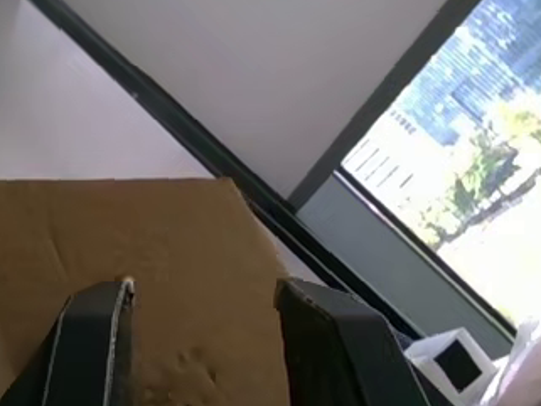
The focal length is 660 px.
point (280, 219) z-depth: 0.899 meters
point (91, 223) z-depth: 0.121 meters
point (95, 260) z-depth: 0.115 meters
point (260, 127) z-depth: 0.850 meters
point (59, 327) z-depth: 0.075 meters
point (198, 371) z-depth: 0.111 meters
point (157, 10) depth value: 0.843 meters
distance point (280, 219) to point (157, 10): 0.316 meters
